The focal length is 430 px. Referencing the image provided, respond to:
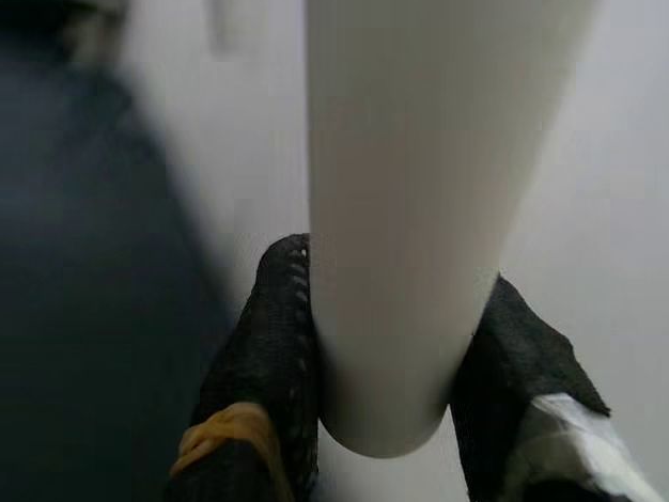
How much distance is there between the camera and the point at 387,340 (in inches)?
2.39

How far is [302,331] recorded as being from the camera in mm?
65

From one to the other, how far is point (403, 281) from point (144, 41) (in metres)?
0.871

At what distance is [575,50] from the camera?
56 millimetres

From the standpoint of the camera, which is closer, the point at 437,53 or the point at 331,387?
the point at 437,53

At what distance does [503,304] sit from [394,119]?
0.115 ft

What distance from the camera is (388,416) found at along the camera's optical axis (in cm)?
7.2

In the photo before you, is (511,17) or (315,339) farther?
(315,339)

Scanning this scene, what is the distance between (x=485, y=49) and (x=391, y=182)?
0.062 feet

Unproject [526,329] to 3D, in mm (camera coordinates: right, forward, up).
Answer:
(29, 65, -12)

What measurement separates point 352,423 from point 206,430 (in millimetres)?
28

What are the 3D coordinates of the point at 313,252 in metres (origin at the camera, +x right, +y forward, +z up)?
(-0.003, 0.062, 0.000)

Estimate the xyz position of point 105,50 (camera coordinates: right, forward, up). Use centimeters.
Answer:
(-44.4, 83.4, 38.8)

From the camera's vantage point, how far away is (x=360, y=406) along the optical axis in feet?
0.234

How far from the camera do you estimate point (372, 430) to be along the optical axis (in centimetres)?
7.5

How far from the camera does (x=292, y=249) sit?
0.264 feet

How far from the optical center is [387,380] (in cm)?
6.6

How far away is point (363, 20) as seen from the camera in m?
0.051

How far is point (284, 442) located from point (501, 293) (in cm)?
4.1
